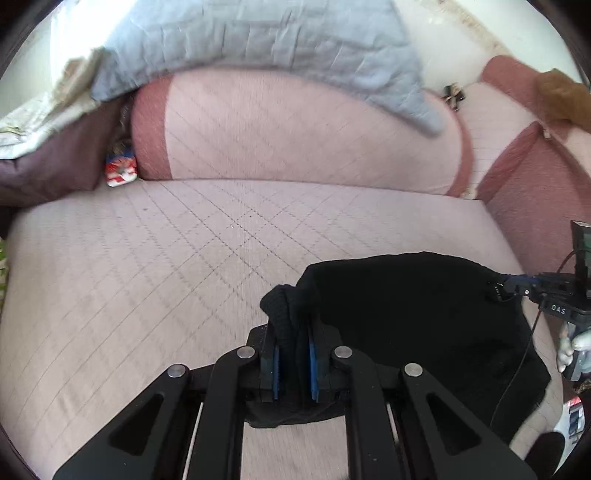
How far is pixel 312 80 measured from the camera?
31.0cm

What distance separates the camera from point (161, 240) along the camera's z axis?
26.4 cm

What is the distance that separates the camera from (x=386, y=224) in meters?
0.359

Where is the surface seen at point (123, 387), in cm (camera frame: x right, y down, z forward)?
(-17.0, 13.9, 14.5)

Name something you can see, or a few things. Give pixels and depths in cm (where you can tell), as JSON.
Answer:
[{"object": "dark red armrest", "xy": [532, 192]}, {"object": "pink quilted sofa seat", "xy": [155, 259], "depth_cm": 24.5}, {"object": "small red packet", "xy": [120, 172], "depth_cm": 30.9}, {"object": "grey quilt", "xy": [259, 37]}, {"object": "pink bolster cushion", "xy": [303, 133], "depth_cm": 35.3}, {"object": "black pants", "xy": [417, 314], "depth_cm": 20.0}]

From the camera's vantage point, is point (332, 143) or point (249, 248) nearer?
point (249, 248)

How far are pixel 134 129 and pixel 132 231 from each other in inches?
8.23

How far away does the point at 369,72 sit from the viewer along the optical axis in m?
0.273

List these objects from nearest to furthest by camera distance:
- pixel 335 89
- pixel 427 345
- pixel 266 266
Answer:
pixel 427 345, pixel 266 266, pixel 335 89

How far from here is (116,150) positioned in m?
0.310

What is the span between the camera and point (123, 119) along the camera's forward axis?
285mm

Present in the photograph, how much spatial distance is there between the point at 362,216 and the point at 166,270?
0.301 metres

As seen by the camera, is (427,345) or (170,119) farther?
(170,119)

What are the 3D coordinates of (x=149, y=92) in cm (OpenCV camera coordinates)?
(-25.8, -27.6, 27.2)

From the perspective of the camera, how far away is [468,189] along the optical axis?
0.508 meters

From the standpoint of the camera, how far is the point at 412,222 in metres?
0.375

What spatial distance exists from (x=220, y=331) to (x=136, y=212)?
0.759 ft

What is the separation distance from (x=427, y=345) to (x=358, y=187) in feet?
1.068
